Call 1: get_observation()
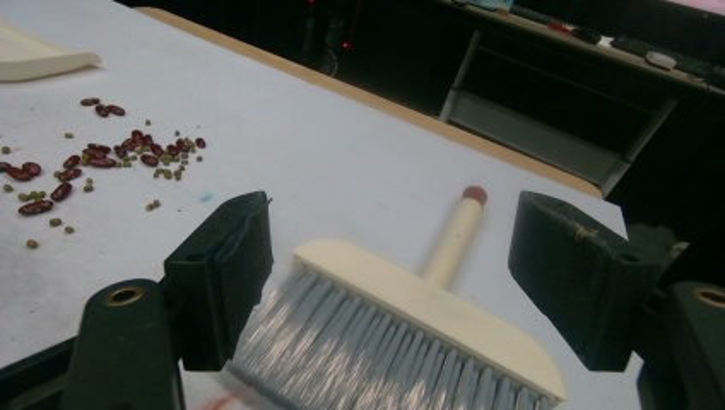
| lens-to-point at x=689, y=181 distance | 57in |
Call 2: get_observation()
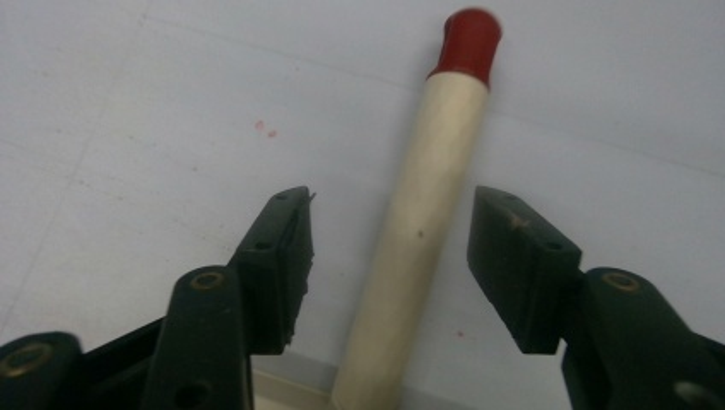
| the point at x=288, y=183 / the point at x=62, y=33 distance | 4in |
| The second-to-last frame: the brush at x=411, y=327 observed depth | 9in |
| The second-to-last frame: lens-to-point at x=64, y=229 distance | 9in |
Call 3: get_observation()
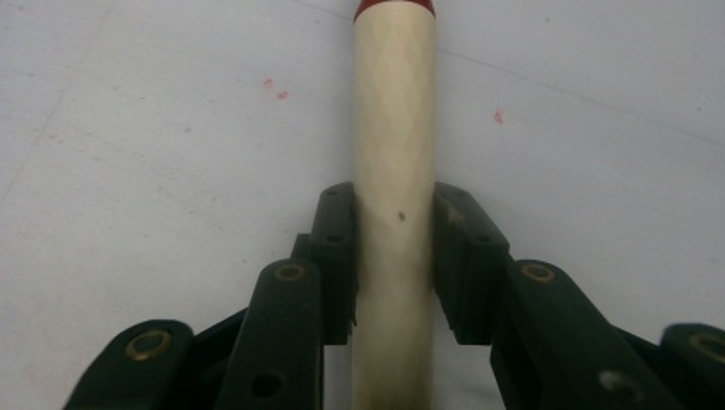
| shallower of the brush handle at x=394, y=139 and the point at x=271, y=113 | the brush handle at x=394, y=139 |
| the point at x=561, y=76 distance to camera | 5in |
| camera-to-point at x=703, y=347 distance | 2in |
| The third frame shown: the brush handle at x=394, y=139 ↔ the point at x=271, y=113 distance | 2in |
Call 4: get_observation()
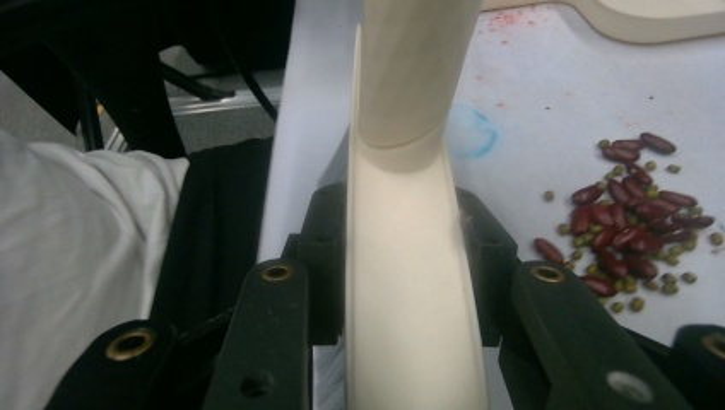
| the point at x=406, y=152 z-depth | 4in |
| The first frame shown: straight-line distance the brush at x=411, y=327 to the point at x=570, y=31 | 48in |
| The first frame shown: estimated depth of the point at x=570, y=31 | 43in |
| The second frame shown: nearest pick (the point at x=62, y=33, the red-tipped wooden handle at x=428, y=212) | the red-tipped wooden handle at x=428, y=212 |
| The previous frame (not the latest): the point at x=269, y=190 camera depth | 5in |
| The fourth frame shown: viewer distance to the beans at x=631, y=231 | 6in |
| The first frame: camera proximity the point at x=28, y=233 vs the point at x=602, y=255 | the point at x=602, y=255 |
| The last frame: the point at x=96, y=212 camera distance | 9in |
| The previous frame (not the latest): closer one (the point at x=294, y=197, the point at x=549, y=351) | the point at x=549, y=351 |
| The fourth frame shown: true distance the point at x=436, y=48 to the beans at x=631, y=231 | 5in |
